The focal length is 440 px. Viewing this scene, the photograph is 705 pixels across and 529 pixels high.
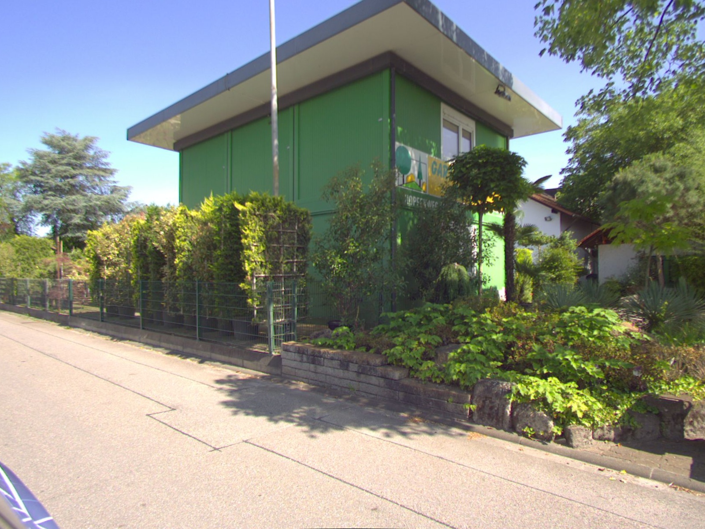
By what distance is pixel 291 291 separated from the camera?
7522 millimetres

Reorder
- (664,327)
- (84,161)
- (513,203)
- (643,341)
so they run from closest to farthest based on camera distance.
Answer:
(643,341) < (664,327) < (513,203) < (84,161)

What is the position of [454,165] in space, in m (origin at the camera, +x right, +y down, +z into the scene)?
(2.55, -2.43, 11.04)

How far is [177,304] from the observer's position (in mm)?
9295

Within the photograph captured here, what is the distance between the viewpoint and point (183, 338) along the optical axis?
8518mm

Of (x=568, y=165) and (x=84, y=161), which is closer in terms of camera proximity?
(x=568, y=165)

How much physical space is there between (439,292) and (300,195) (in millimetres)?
4390

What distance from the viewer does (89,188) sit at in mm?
53649

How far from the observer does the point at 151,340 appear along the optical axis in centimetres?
936

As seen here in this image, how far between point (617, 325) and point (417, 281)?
4985 mm

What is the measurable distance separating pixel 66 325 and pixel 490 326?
12820 millimetres

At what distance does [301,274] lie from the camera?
785 cm

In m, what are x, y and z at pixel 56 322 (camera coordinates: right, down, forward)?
(-9.28, 1.75, 13.88)

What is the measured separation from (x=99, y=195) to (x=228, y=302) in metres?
54.5

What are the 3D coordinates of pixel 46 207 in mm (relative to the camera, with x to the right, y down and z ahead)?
(-32575, -5943, 47156)

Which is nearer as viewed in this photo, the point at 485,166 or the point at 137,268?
the point at 485,166

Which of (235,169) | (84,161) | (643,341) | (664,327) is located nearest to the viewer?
(643,341)

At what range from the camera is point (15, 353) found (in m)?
8.70

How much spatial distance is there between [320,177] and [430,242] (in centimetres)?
338

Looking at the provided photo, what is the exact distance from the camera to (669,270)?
18.6 meters

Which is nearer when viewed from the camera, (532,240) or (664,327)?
(664,327)

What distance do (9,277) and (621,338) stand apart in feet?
77.2

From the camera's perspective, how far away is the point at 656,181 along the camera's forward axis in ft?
52.2
